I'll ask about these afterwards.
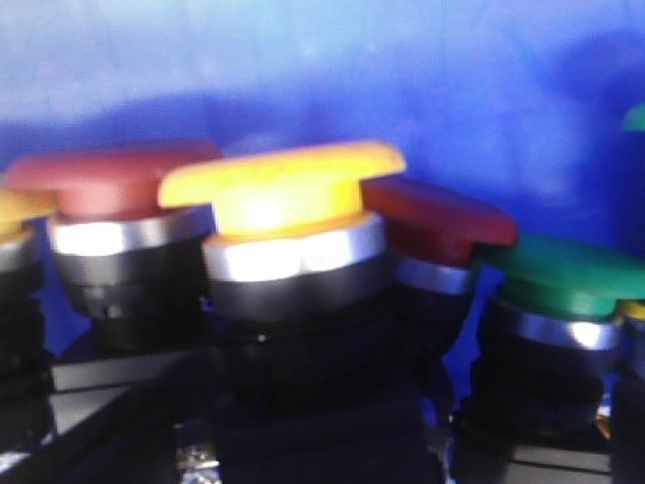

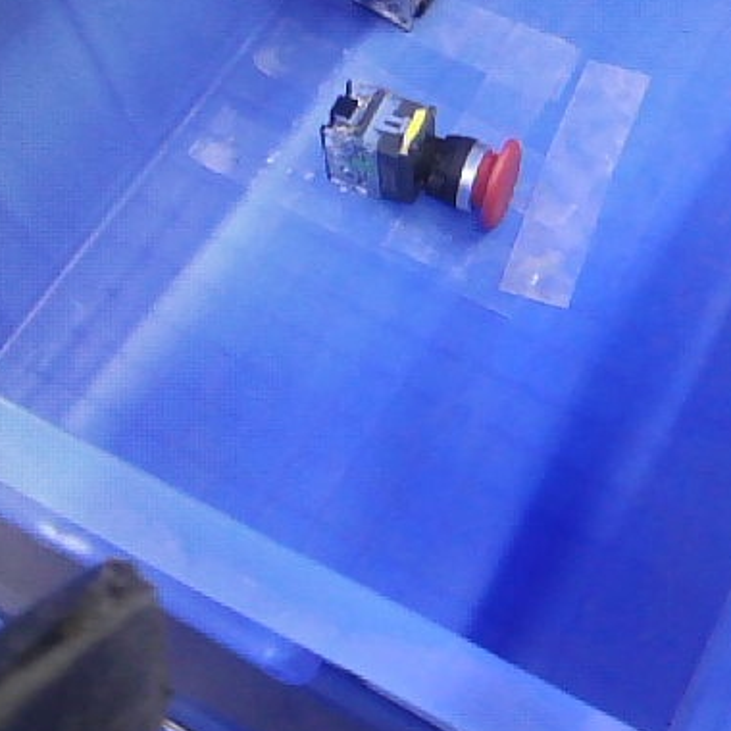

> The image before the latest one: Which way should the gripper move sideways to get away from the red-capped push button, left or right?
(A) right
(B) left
A
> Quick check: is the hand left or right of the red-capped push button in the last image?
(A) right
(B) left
B
